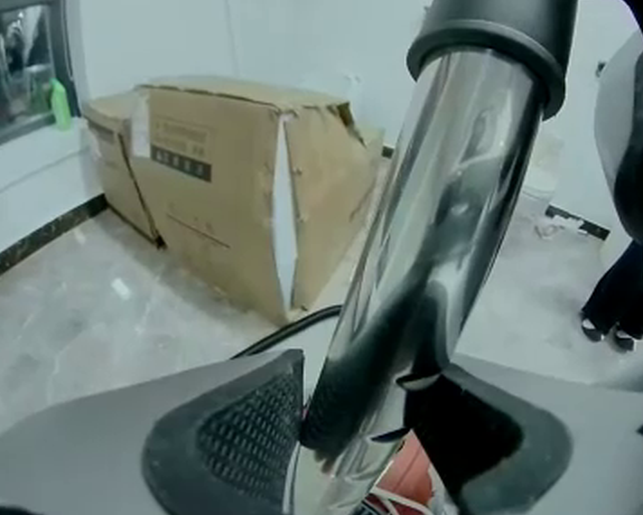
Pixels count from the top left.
**Is the chrome wand at pixel <434, 212> less than 0.04 meters out from the lens? True or false?**
False.

**depth check: pixel <578, 199> beyond pixel <168, 333>? True or false?**
True.

**What is the direct line distance between the chrome wand at pixel <434, 212> and pixel <168, 333>? Roughly is fine.**
0.98 meters.

**Could you estimate how far pixel <578, 297> is from the camera? Roughly is fine.**
1.01 meters.

**Where along the depth axis is pixel <304, 311>, counting from the camera? Roughly is fine.**
0.94 meters.

